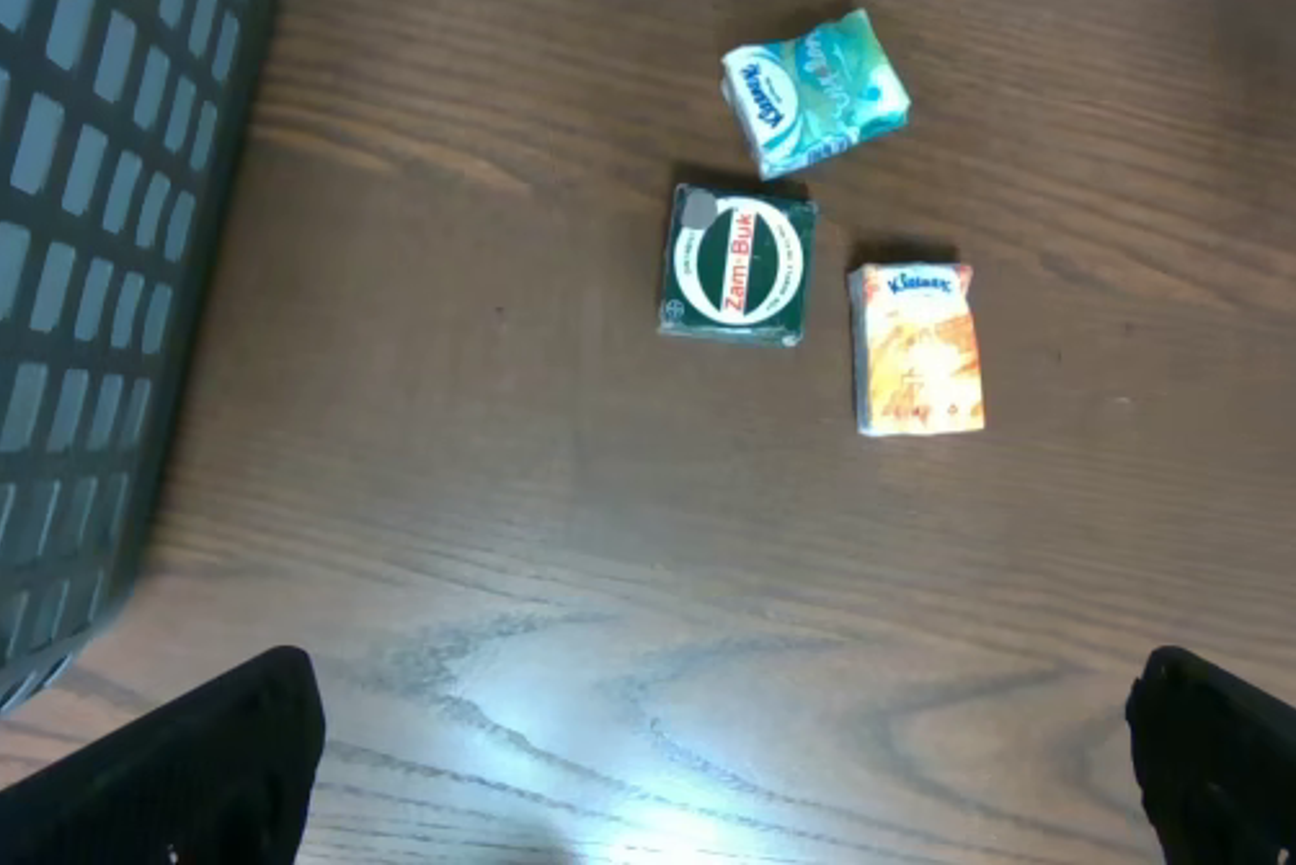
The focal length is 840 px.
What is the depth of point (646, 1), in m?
0.390
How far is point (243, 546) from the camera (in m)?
0.357
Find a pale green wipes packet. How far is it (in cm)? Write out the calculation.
Location: (811, 89)
Opposite edges: (740, 120), (889, 60)
Size in pixels = √((889 − 740)² + (120 − 60)²) = 161 px
Actual size ≈ 7.0 cm
Distance from the camera = focal length × actual size ÷ size in pixels = 840 × 7.0 ÷ 161 = 36.5 cm
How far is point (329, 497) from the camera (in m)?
0.362
